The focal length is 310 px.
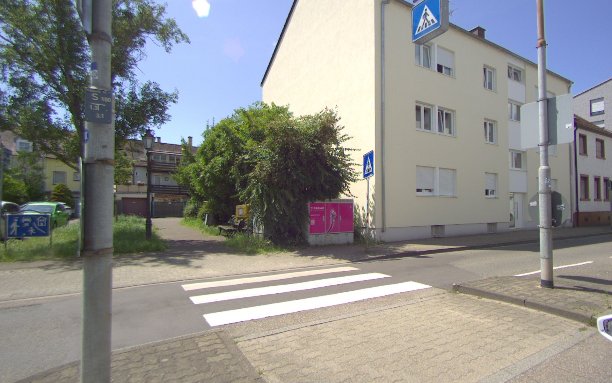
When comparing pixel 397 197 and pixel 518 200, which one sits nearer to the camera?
pixel 397 197

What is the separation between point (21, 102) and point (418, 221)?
1503cm

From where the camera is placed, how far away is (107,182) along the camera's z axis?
2035mm

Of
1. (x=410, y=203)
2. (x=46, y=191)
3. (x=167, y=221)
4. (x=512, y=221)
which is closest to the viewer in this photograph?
(x=410, y=203)

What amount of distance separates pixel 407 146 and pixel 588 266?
7.48 metres

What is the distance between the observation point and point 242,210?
1110cm

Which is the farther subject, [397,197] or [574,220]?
[574,220]

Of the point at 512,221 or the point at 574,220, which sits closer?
the point at 512,221

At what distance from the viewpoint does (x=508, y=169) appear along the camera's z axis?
17.9 metres

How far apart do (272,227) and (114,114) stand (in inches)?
347

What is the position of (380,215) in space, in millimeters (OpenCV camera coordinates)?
(2863, 847, 12532)

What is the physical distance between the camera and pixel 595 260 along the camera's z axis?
8.24m

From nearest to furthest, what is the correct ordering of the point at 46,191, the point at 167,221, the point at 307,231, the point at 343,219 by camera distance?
the point at 307,231 < the point at 343,219 < the point at 167,221 < the point at 46,191

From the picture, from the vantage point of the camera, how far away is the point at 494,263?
25.8 ft

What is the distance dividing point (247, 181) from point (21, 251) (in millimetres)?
6473

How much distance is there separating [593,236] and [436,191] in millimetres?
8006

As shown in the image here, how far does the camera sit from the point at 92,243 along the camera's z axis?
9492 mm

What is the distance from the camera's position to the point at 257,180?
10.5 meters

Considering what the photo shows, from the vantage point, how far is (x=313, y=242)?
433 inches

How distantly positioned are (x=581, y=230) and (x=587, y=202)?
28.4ft

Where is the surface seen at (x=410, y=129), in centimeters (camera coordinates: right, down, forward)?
(441, -266, 1358)

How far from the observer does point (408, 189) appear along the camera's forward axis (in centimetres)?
1346

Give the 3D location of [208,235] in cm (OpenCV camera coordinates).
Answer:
(-436, 173, 1368)
